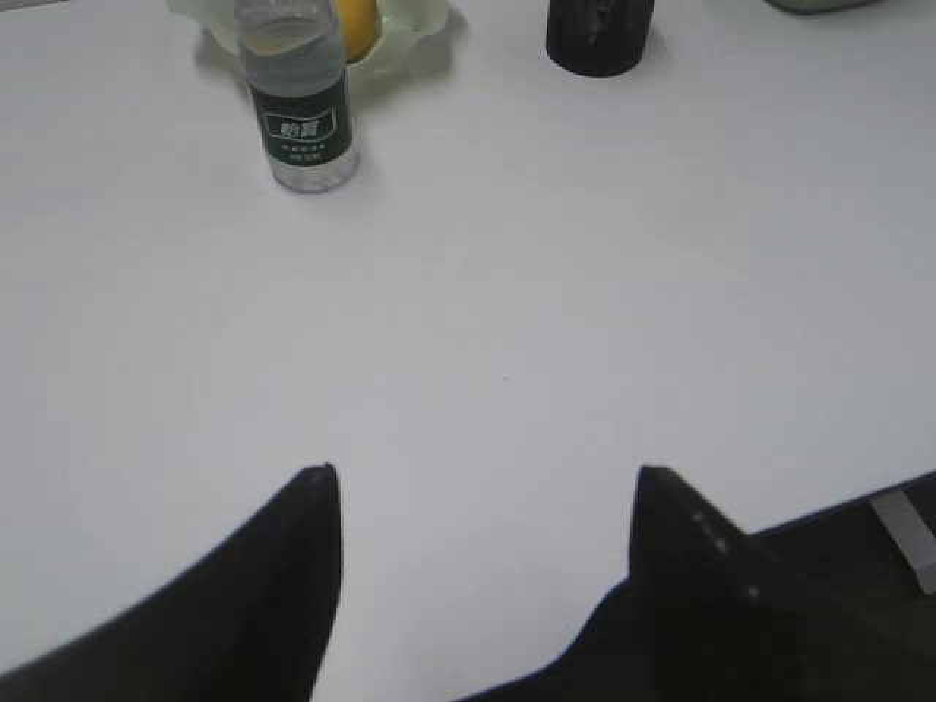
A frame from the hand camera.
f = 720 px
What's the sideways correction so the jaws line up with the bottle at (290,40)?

left 0.100 metres

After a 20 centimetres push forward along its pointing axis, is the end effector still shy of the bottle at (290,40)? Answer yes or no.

yes

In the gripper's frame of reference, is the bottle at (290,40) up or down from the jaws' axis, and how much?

up 0.076 metres

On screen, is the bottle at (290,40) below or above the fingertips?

above

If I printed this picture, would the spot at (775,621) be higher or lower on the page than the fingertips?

lower

